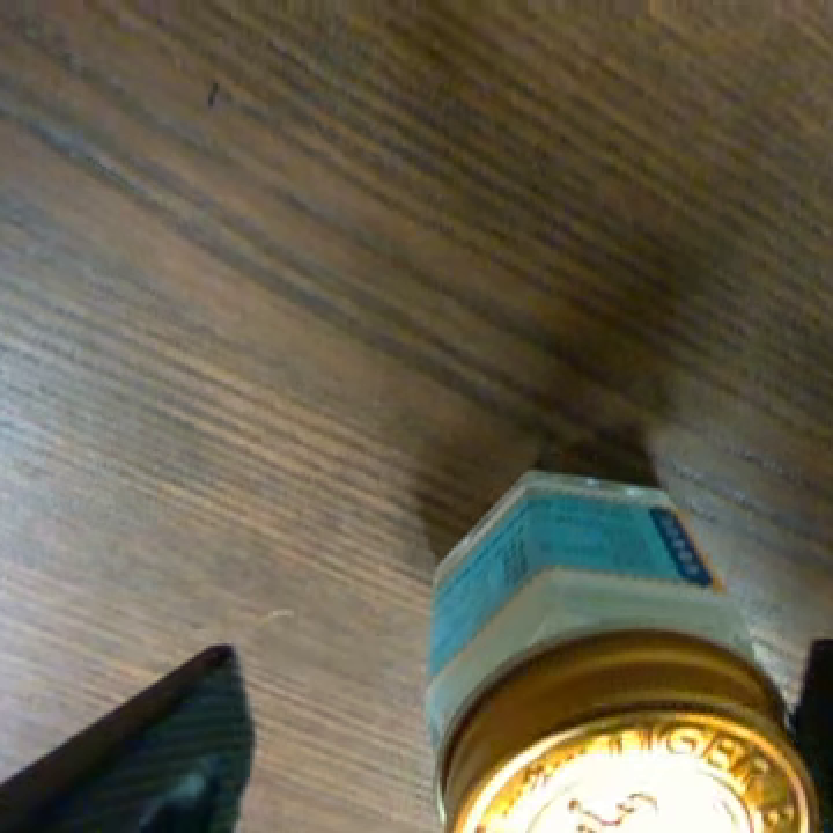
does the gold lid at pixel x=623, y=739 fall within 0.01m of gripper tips no
